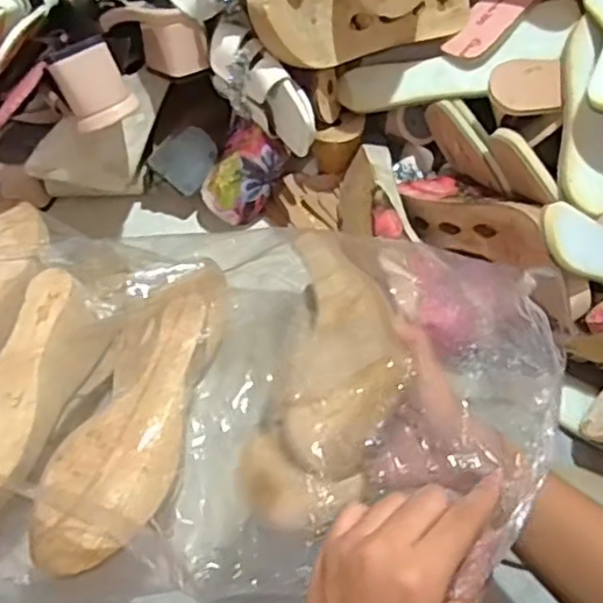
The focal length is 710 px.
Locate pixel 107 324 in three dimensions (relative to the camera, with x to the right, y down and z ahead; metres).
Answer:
(-0.161, 0.018, 0.614)

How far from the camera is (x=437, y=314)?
1.944 feet

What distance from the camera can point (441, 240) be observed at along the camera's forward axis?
0.650 metres

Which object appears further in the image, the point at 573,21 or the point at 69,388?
the point at 573,21

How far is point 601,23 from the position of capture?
59.8 cm

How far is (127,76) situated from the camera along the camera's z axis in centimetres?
65.6

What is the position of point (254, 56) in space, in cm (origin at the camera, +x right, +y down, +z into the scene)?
(-4.0, -21.1, 60.1)

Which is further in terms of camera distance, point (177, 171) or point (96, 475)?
point (177, 171)

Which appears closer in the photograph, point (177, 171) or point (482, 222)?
point (482, 222)

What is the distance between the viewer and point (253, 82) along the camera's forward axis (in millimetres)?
607

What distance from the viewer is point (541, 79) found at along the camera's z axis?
1.961 ft

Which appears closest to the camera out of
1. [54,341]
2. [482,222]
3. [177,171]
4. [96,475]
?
[96,475]

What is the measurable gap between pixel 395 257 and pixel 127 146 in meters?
0.275

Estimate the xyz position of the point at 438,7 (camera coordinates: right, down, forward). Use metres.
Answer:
(0.132, -0.285, 0.659)

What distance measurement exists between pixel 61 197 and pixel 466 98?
415 millimetres

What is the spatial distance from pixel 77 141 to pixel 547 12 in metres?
0.458

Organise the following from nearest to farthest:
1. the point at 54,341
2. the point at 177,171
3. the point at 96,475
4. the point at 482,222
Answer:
the point at 96,475 → the point at 54,341 → the point at 482,222 → the point at 177,171

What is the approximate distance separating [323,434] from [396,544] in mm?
95

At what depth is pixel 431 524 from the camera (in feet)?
1.062

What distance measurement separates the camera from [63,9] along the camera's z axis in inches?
26.85

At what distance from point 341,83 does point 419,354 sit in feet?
1.101

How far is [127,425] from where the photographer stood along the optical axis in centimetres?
50.0

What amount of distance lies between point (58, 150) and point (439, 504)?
0.479 metres
